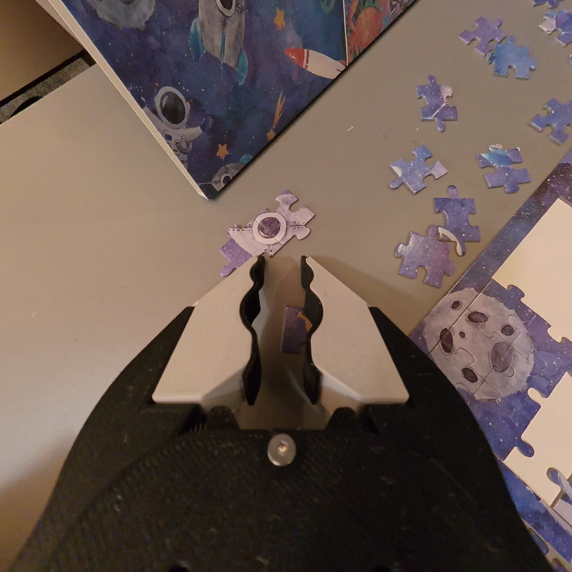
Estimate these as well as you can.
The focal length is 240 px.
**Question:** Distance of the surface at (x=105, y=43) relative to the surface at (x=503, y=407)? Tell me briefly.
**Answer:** ~10.1 inches

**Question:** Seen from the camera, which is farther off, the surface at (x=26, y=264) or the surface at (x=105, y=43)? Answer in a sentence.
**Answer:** That's the surface at (x=26, y=264).

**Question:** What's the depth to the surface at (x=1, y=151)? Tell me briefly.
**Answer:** 6.6 inches or so.

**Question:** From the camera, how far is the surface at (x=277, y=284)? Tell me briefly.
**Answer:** Around 6.0 inches.

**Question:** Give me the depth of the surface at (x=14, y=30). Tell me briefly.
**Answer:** Roughly 7.5 inches.

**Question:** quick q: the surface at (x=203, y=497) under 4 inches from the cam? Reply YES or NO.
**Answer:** YES

